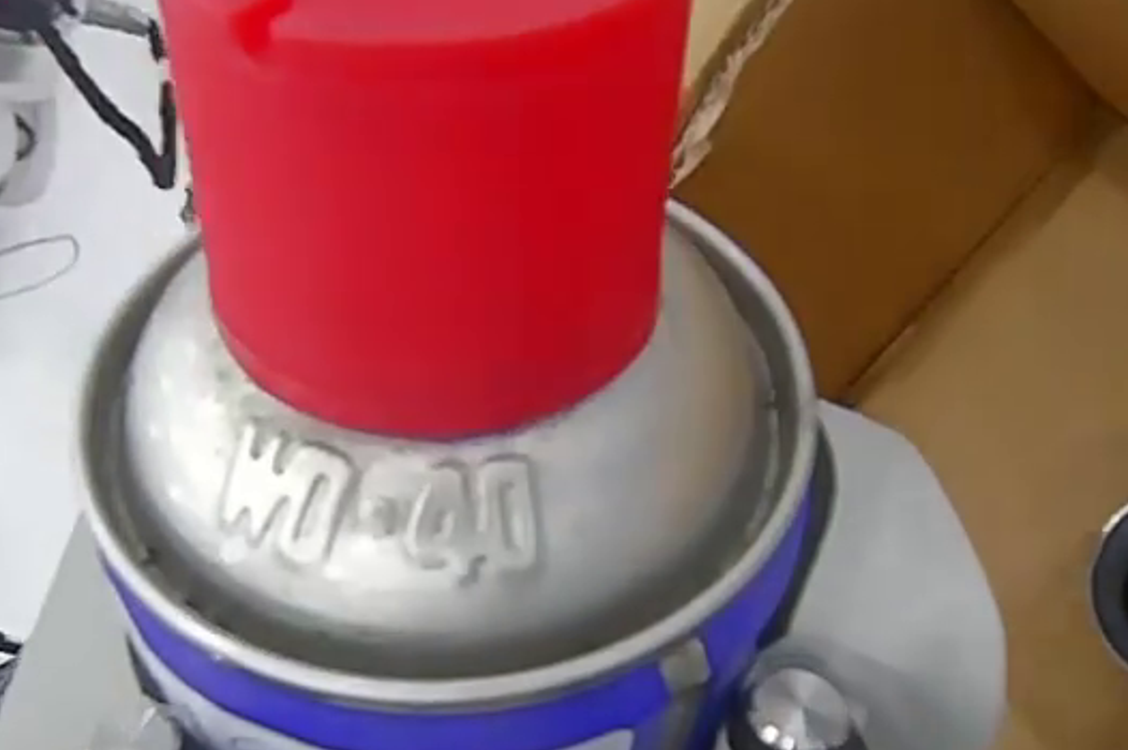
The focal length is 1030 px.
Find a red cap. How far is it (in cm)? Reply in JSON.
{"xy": [427, 33], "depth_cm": 5.6}
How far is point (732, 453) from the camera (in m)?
0.084
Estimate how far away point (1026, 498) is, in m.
0.312
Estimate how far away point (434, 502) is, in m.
0.075
